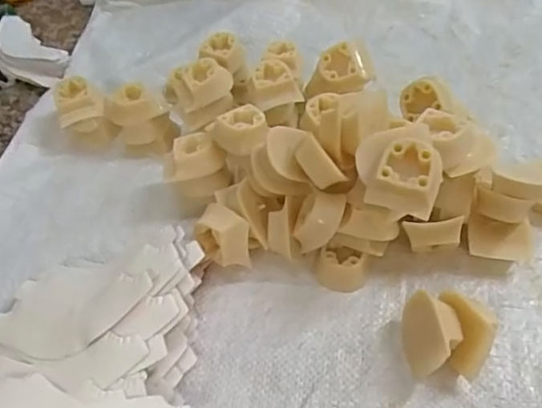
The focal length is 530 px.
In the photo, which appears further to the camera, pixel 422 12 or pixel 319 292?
pixel 422 12

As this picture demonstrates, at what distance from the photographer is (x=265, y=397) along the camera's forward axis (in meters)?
0.313

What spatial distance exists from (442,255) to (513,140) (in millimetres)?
143

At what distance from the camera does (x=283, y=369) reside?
1.061 ft

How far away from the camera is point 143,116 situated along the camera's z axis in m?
0.440

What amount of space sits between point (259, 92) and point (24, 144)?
210mm

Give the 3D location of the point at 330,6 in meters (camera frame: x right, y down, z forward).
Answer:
(0.063, -0.207, 0.559)

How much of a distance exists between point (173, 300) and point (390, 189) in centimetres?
14.3

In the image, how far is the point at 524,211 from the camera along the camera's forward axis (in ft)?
1.181

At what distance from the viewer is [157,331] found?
12.24 inches

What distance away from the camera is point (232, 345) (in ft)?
1.102

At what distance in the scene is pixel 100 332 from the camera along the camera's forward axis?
0.309 m

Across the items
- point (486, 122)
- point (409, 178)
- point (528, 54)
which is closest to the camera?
point (409, 178)

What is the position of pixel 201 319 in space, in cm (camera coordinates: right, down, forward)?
(-4.5, 7.5, 34.7)

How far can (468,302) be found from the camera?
0.996 ft

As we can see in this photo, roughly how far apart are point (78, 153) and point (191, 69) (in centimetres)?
12.6

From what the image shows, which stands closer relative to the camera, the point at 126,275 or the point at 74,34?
the point at 126,275

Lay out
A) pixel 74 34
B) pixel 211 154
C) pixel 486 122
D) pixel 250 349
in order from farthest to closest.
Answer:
1. pixel 74 34
2. pixel 486 122
3. pixel 211 154
4. pixel 250 349

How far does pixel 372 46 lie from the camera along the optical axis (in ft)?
1.769

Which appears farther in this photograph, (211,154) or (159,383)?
(211,154)

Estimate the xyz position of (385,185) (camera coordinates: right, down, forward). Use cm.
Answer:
(6.6, -1.1, 30.6)

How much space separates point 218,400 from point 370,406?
0.089 metres

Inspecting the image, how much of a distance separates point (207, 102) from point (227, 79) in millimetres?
25
